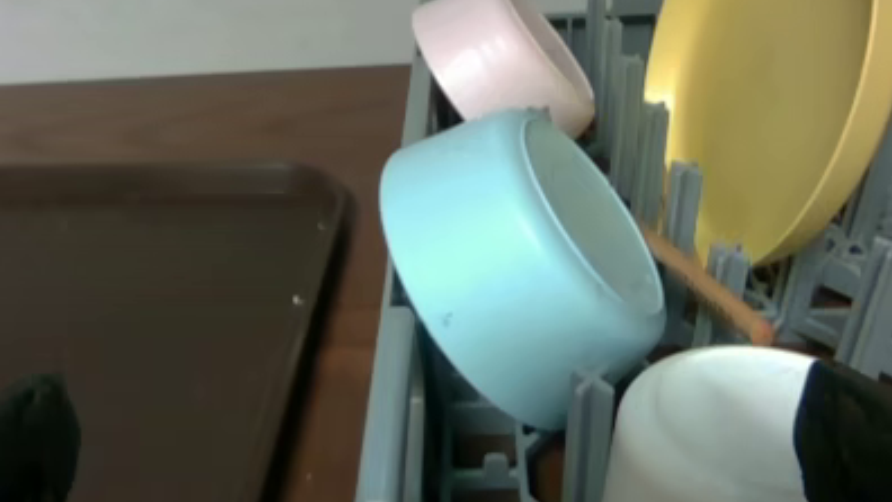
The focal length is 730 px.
Prompt: Compute the distance along the gripper's forward axis from the finger tips to the yellow plate @ <780, 39>. Answer in inches.
Response: 9.7 inches.

Prompt: How far left or right of the fingertips is the yellow plate @ <780, 39>, in inches?
Response: Right: 6.2 inches.

Prompt: In gripper-forward terms, how far away is the light blue bowl @ <514, 244> from the tips, in inches?
Response: 4.7 inches.

Prompt: is the light blue bowl @ <514, 244> more right than the gripper fingers
Response: Yes.

